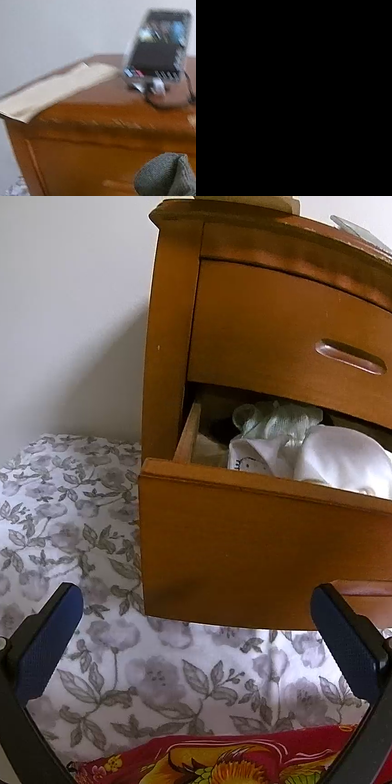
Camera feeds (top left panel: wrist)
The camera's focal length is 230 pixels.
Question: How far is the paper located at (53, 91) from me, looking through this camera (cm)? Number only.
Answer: 35.1

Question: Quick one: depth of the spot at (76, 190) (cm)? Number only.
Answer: 38.8

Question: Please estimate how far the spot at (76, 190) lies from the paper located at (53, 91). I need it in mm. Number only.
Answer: 183

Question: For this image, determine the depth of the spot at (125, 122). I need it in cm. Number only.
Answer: 25.6

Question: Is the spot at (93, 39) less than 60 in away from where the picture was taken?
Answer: yes

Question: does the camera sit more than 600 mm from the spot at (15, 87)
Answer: yes

